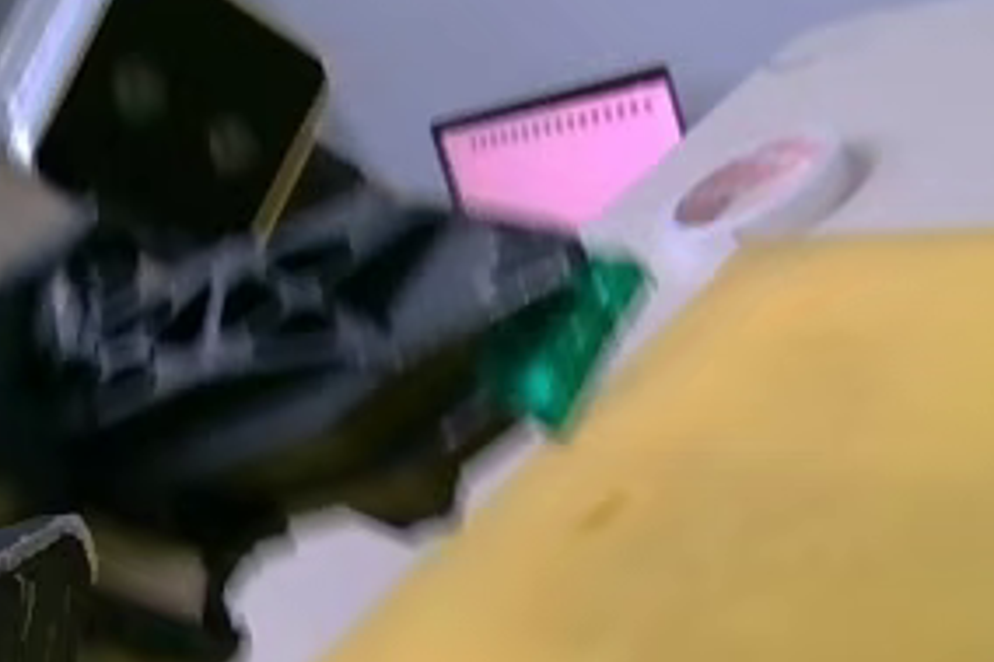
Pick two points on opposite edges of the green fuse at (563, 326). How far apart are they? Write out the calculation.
Actual span ≈ 1.8 cm
Opposite edges: (516, 412), (603, 256)
Apparent span = √((603 − 516)² + (412 − 256)²) = 179 px
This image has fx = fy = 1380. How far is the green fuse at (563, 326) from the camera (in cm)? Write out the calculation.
Depth = focal length × actual span ÷ apparent span = 1380 × 1.8 ÷ 179 = 13.9 cm
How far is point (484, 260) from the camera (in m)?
0.143
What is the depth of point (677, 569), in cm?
43.2
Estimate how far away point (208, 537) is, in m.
0.185
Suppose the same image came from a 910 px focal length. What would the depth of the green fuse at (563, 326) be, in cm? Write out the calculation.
Depth = focal length × actual span ÷ apparent span = 910 × 1.8 ÷ 179 = 9.2 cm
